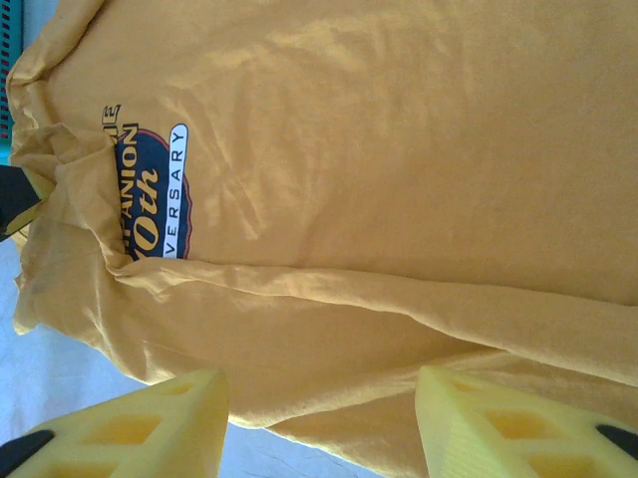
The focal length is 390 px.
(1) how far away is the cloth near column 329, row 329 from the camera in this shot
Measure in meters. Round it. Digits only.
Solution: 0.23
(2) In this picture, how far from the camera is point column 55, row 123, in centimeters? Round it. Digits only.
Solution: 42
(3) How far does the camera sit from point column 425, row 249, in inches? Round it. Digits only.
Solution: 8
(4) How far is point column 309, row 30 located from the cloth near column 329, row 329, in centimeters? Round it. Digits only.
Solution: 18
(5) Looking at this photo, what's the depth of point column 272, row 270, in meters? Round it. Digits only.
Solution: 0.25
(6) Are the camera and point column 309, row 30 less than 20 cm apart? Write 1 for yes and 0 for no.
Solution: 0
